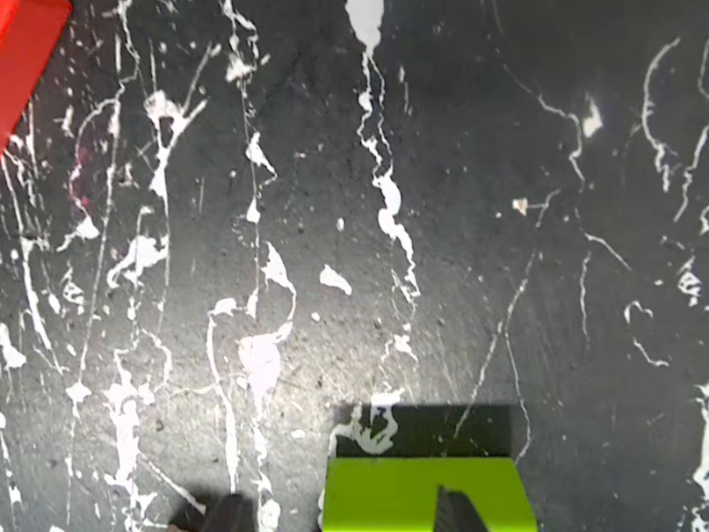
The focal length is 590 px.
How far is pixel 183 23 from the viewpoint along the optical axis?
0.16 metres

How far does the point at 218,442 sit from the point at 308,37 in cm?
12.5

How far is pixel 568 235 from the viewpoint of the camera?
0.586 ft

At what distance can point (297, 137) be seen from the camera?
0.17 m

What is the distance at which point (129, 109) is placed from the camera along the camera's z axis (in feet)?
0.56

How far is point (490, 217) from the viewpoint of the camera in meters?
0.18

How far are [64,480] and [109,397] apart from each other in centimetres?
3.4

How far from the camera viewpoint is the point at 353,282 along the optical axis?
0.608 feet

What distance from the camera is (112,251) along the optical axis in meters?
0.18

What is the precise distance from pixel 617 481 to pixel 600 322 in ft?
0.17

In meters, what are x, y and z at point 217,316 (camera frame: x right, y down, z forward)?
(-0.044, 0.014, 0.190)

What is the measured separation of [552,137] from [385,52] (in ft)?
0.18

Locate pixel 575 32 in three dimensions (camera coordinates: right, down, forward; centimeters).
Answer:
(6.2, -6.2, 16.1)

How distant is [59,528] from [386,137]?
168mm

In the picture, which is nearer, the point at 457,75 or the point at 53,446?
the point at 457,75

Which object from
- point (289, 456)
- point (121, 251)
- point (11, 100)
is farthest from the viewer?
point (289, 456)

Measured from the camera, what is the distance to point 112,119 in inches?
6.74

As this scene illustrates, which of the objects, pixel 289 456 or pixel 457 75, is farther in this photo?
pixel 289 456

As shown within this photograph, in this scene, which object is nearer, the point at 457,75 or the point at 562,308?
the point at 457,75

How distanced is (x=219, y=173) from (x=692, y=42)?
141mm

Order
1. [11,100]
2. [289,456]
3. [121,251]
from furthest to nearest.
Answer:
[289,456], [121,251], [11,100]

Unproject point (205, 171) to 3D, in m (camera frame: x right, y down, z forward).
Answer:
(-0.045, -0.027, 0.176)

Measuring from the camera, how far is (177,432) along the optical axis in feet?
0.67
